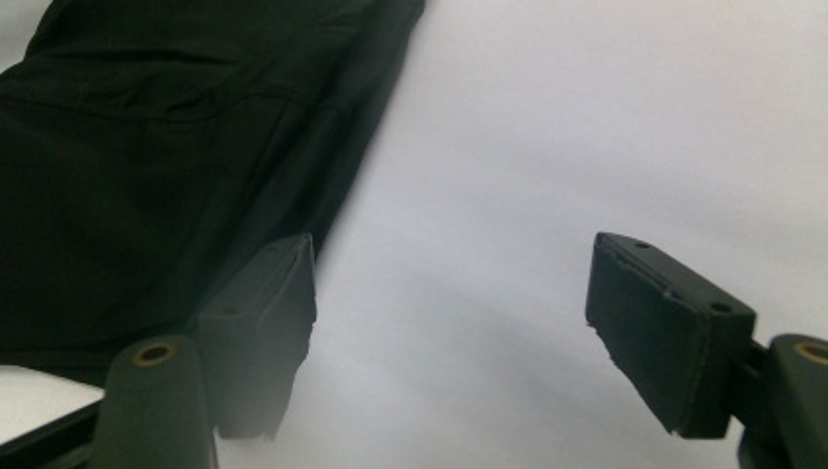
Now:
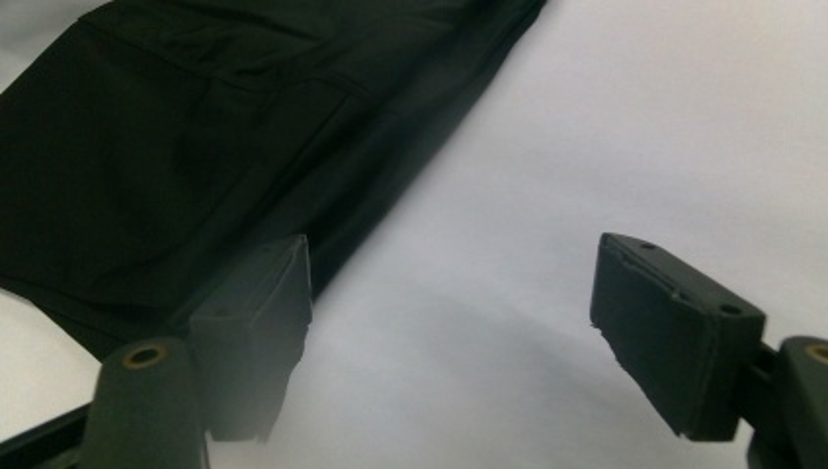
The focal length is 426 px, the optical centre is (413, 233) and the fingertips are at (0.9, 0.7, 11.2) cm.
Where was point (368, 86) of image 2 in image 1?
[302, 91]
